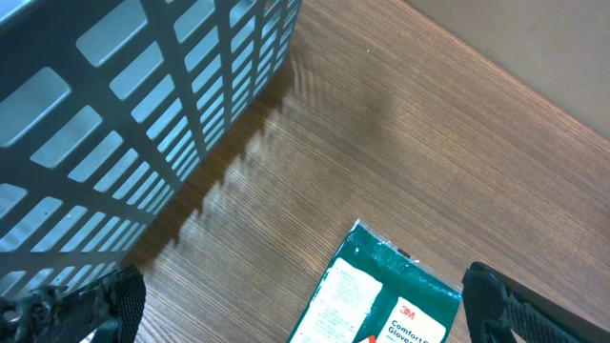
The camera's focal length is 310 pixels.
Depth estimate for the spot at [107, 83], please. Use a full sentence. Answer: The distance between the lens and the spot at [107, 83] is 11.6 cm.
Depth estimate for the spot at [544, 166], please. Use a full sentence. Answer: The distance between the lens and the spot at [544, 166] is 39.2 cm.
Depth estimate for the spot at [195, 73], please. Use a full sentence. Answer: The distance between the lens and the spot at [195, 73] is 17.3 cm.
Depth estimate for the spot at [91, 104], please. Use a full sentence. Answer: The distance between the lens and the spot at [91, 104] is 11.4 cm.
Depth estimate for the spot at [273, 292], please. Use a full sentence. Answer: The distance between the lens and the spot at [273, 292] is 30.4 cm.
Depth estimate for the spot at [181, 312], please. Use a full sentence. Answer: The distance between the lens and the spot at [181, 312] is 28.9 cm.
